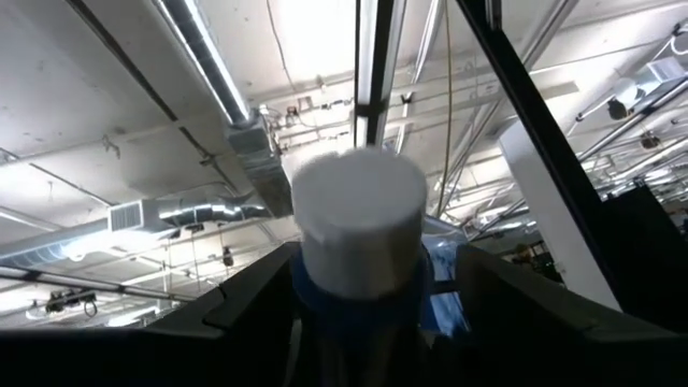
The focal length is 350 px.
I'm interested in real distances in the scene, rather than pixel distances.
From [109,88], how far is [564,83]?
13.116 feet

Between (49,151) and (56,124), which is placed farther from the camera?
(49,151)

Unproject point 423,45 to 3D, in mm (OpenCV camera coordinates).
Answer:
(618, -1230, 2823)

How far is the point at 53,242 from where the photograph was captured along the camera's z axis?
3.07 metres

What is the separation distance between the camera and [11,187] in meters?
2.72

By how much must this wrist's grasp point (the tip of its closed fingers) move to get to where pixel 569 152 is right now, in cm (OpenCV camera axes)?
(34.9, -9.1, 44.9)

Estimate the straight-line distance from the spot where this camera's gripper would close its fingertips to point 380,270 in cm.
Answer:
3.6

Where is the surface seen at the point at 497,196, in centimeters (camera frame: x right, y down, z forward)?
(226.5, -0.9, 524.2)

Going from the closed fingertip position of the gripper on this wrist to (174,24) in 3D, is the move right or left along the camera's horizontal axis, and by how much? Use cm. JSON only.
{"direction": "left", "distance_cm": 78.6}

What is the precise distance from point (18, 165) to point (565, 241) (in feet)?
15.49

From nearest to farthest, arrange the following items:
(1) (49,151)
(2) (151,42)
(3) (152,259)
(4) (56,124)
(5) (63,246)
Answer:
(2) (151,42), (4) (56,124), (1) (49,151), (5) (63,246), (3) (152,259)

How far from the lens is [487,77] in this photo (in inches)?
130.96

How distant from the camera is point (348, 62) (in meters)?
2.73

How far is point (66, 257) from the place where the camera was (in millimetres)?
3222

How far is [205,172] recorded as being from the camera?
132.42 inches

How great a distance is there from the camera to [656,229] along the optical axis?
19.45 inches

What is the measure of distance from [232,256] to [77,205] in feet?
6.56

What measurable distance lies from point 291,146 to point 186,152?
3.079 feet

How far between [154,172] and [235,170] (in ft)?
2.37

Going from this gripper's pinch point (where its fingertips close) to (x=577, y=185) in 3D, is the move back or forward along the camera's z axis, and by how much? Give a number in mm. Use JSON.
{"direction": "forward", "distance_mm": 431}

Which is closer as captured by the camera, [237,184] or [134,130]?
[134,130]

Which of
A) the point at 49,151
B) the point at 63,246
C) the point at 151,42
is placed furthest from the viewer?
the point at 63,246

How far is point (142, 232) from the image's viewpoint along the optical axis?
3161mm

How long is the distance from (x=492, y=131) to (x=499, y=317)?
447.2 centimetres

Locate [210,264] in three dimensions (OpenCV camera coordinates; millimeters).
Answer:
(-1847, 920, 4684)

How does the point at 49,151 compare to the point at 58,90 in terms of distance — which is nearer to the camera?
the point at 58,90

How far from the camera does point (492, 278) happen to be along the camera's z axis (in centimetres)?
8.4
